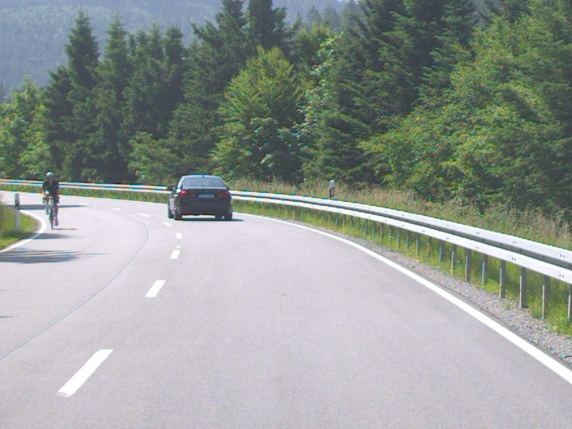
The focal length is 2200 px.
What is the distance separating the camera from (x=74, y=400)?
14.8 meters

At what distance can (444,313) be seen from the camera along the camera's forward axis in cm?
2368

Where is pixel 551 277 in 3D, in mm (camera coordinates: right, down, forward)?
(3181, 747, 26325)

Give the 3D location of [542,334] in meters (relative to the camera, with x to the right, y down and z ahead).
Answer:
(2.41, 1.13, 20.64)

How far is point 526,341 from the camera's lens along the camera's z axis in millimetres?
19569

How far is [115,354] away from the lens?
18.5 m

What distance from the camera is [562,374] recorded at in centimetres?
1658

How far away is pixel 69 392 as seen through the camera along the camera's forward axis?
50.5 feet

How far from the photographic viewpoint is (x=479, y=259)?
33453mm

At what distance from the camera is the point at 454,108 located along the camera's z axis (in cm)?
7599

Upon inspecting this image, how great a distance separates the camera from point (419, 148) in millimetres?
75600

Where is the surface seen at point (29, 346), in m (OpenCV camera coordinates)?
(-2.26, 1.15, 19.50)
